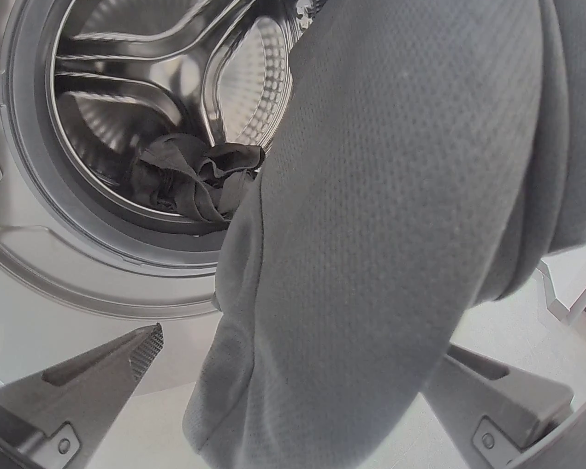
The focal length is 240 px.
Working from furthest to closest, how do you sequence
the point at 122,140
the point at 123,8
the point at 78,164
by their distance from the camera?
the point at 122,140, the point at 123,8, the point at 78,164

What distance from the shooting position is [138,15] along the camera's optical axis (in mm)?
227

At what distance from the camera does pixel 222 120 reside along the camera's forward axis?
418mm

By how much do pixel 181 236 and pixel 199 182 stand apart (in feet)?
0.203

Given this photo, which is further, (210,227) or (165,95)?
(165,95)

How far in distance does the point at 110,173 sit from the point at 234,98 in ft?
0.908

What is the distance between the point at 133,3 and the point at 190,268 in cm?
40.5

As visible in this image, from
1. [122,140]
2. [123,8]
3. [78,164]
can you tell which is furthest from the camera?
[122,140]

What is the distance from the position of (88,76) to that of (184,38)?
0.166 meters

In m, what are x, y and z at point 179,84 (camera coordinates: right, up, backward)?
(-0.186, 0.247, -0.323)

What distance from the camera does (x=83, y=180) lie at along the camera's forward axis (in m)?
0.161

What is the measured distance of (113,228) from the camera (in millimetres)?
156

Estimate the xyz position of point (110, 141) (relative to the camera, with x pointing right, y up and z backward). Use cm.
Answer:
(-31.8, 15.7, -32.7)

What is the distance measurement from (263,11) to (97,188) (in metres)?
0.428

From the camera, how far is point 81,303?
0.167 meters

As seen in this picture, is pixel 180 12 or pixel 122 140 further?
pixel 122 140

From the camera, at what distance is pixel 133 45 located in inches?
9.80

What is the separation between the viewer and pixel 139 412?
27.4 centimetres

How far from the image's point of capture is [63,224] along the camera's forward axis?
12.6 centimetres

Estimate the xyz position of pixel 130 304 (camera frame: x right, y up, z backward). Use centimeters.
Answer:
(-16.0, -7.4, -20.6)

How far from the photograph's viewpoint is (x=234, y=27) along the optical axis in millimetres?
318

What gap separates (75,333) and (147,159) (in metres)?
0.208
